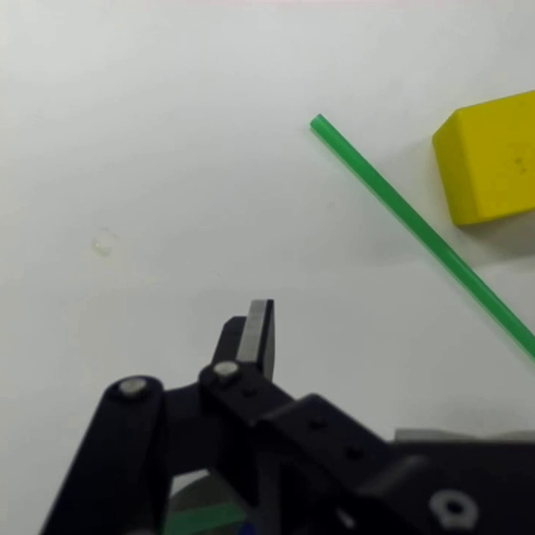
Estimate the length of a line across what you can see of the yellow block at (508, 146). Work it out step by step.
Physical size ~ 4.9 cm
Opposite edges: (497, 99), (524, 211)
Size in pixels = sqrt((524 - 497)**2 + (211 - 99)**2) = 115 px
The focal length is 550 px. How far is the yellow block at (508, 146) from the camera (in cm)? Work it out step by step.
Depth = focal length * physical size / size in pixels = 550 * 4.9 / 115 = 23.4 cm
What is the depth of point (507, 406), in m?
0.29
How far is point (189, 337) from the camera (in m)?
0.29
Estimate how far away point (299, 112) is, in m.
0.28
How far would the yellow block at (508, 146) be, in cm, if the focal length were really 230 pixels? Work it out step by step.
Depth = focal length * physical size / size in pixels = 230 * 4.9 / 115 = 9.8 cm
